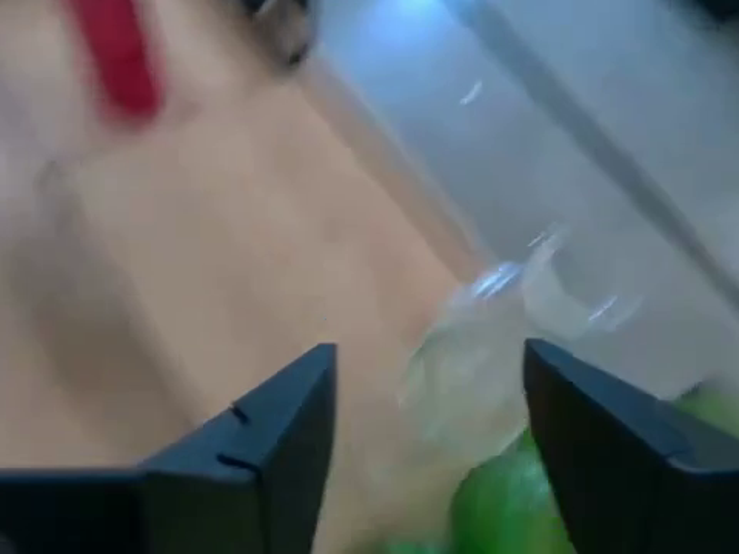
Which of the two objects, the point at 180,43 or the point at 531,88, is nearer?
the point at 180,43

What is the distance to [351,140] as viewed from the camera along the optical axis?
37.9 cm

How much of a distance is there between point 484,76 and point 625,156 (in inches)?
23.03

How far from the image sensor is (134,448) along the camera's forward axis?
308mm

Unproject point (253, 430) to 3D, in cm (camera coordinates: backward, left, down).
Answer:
(-6.7, 1.5, 2.0)

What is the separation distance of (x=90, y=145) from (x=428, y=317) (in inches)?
11.25

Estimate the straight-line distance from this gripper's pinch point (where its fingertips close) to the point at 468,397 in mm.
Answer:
220

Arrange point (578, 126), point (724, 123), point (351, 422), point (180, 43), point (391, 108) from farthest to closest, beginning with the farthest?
point (724, 123) > point (578, 126) > point (391, 108) > point (180, 43) > point (351, 422)

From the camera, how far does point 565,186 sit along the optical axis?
5.377ft

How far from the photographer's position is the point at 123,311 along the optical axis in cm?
34.0

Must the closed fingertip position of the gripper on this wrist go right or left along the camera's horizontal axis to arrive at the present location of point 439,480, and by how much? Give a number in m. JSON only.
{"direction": "right", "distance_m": 0.027}

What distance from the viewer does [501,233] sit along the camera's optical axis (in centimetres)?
150.6

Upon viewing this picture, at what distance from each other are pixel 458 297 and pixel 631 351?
1.315m

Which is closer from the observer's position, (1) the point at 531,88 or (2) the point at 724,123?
(1) the point at 531,88

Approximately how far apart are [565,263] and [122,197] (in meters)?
1.410

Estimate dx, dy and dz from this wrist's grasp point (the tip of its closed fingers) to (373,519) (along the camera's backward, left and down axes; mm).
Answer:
(-167, 12, 115)

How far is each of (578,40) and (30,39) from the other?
206.3 centimetres

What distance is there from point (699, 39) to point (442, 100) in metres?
1.401

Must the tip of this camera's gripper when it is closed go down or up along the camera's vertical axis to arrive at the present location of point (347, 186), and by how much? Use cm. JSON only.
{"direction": "up", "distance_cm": 8.3}

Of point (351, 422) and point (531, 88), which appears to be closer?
point (351, 422)

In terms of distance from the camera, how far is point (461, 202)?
152.5 cm

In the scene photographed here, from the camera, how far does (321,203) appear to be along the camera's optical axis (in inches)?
13.86

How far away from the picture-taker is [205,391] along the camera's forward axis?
0.287m

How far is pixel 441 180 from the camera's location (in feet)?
5.058

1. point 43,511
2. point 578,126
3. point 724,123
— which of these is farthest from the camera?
point 724,123

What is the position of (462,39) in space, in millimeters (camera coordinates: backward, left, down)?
(-1832, -346, -879)

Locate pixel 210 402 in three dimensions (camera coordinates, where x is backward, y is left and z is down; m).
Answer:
(-0.286, 0.090, 0.071)
